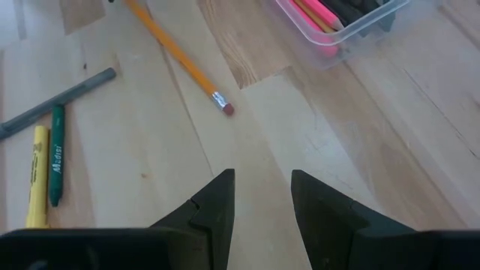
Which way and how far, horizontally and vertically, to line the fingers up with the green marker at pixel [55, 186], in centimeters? Left 15.5 centimeters and down 4.6 centimeters
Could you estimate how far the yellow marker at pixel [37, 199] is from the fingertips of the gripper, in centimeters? 18.5 centimeters
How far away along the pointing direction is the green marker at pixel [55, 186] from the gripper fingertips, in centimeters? 6.7 centimeters
